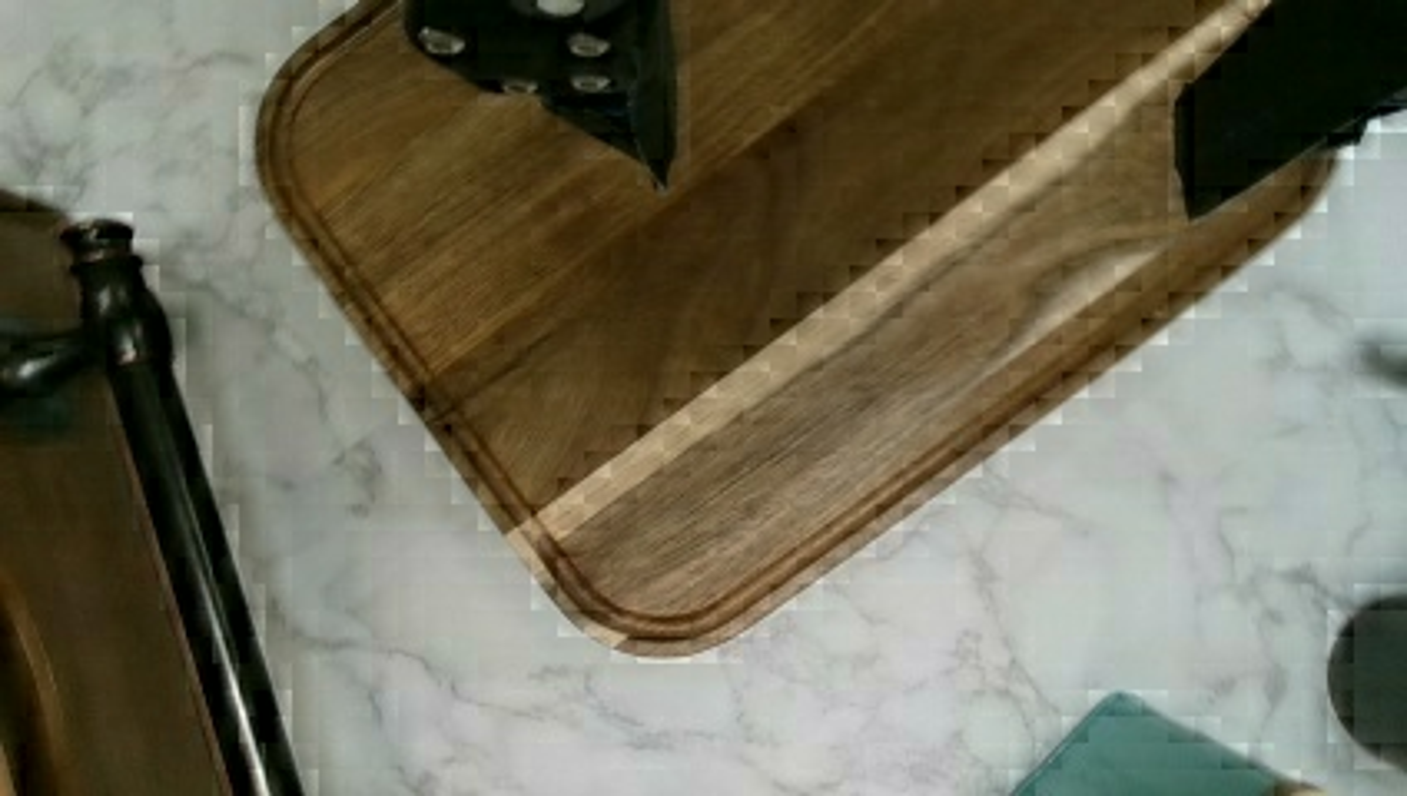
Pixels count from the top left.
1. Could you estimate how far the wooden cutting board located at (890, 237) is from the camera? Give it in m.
0.419 meters
